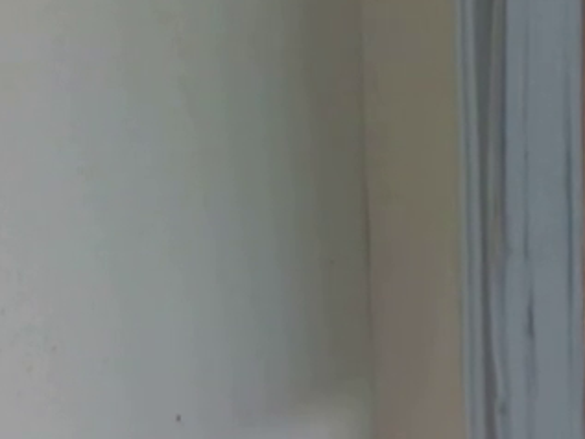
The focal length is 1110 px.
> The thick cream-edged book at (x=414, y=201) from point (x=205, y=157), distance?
6.1cm.
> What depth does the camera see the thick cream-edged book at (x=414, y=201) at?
28.2cm.
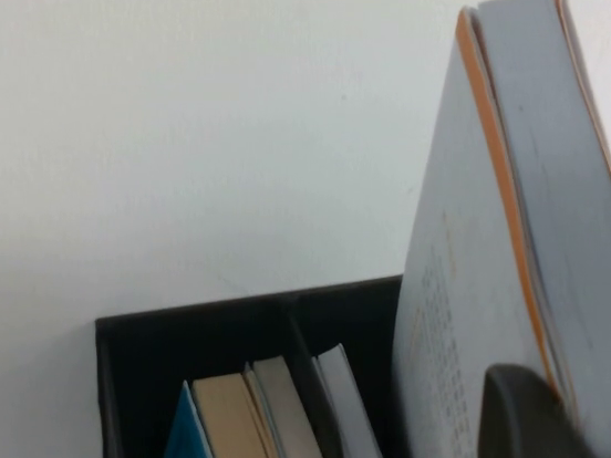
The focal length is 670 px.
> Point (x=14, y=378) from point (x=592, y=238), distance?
29.5cm.
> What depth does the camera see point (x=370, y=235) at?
35.5cm.
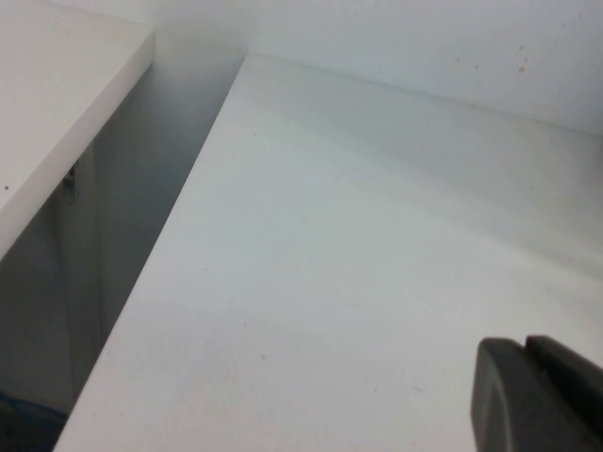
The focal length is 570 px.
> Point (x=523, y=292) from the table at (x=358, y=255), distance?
11.7cm.
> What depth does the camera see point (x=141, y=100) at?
64.3cm.
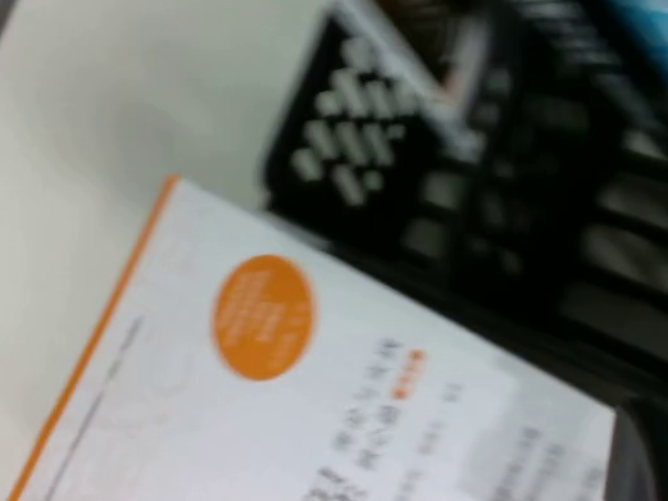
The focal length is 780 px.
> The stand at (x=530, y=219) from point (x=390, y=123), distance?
8.5cm.
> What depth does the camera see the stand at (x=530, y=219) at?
29.8cm.
